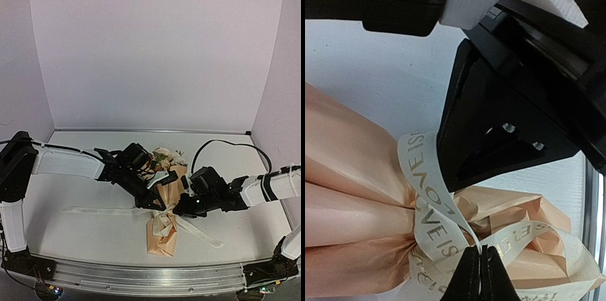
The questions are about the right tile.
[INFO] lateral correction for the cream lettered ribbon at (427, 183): left
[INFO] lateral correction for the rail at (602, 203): right
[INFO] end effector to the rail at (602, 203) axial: 5 inches
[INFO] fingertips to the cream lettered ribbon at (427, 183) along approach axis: 1 inch
